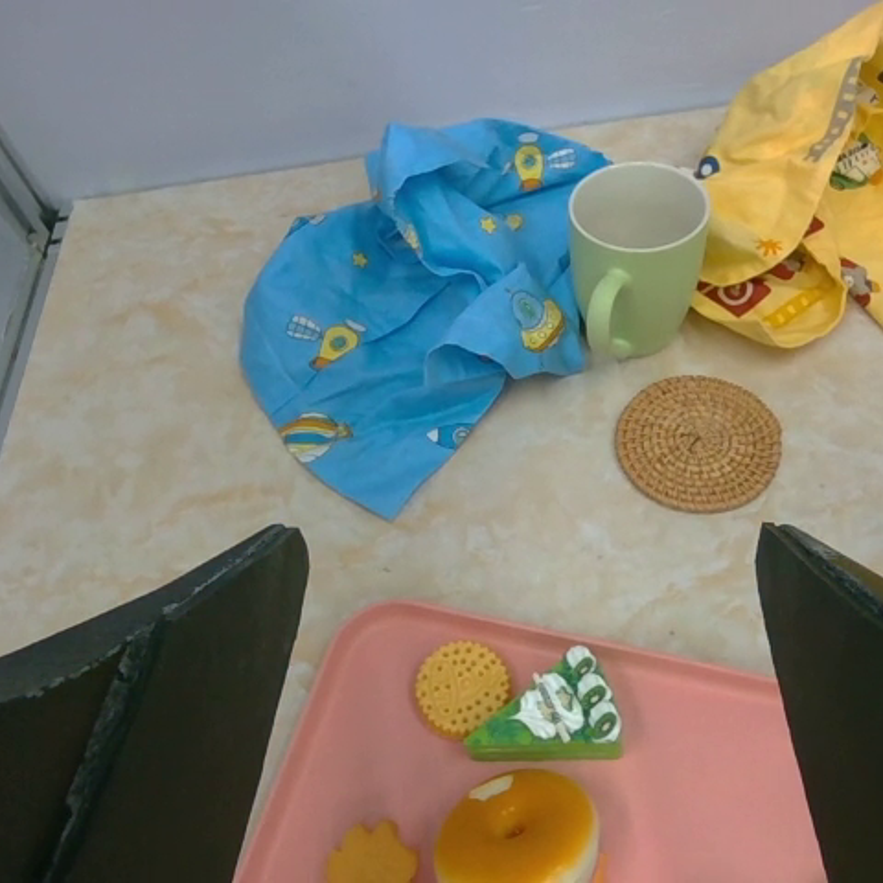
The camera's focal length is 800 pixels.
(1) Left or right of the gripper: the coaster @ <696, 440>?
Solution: Right
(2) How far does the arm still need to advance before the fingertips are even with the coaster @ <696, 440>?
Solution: Approximately 22.7 cm
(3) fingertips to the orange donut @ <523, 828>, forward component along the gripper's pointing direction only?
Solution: Approximately 0.6 cm
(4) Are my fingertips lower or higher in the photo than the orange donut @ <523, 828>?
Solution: Higher
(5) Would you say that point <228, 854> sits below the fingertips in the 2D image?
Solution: Yes
